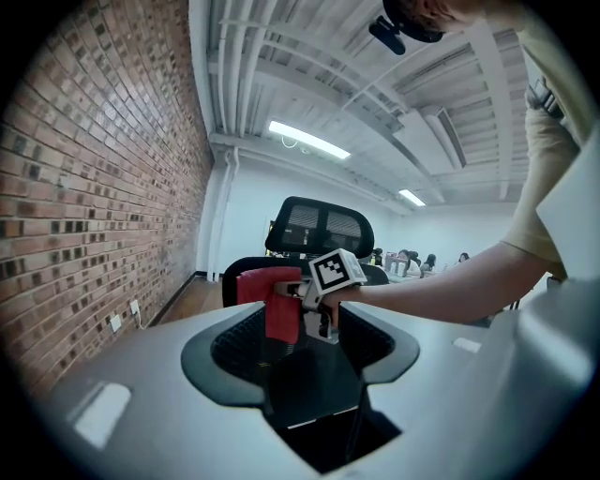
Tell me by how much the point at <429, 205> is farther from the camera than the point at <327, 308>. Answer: about 127.1 inches
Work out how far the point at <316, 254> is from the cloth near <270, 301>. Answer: about 8.2 inches
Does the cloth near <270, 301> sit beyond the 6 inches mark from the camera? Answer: yep
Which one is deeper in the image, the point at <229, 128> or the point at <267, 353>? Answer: the point at <229, 128>
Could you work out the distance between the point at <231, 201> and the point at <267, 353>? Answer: about 107.3 inches
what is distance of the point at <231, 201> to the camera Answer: about 98.1 inches
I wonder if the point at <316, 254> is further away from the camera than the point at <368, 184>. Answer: nope
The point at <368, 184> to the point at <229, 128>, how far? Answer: about 129.8 inches
